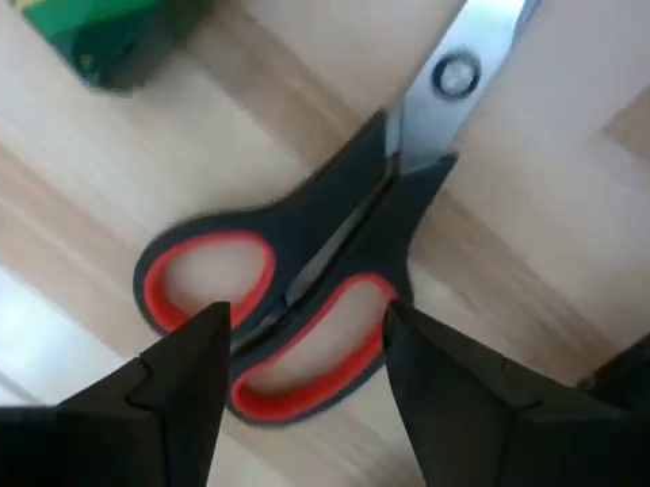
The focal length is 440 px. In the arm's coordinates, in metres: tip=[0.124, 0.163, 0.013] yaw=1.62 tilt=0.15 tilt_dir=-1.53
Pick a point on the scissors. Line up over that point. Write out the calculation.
Scissors: pixel (305, 305)
Where the gripper would land: (315, 277)
Error right in the image ~ -0.002 m
Error up in the image ~ -0.008 m
Image right, in the arm's axes = (cos(yaw), sin(yaw)) = (cos(1.62), sin(1.62)) = (-0.049, 0.999)
Image up, in the arm's axes = (-sin(yaw), cos(yaw)) = (-0.999, -0.049)
Move = error right * image right + error up * image up = -0.002 * (-0.049, 0.999) + (-0.008) * (-0.999, -0.049) = (0.008, -0.002) m
New position = tip + move = (0.124, 0.163) + (0.008, -0.002) = (0.132, 0.161) m
Length of the move = sqrt(0.008**2 + (-0.002)**2) = 0.008 m
Lined up before the move (within 0.02 m)? 0.008 < 0.02, so yes
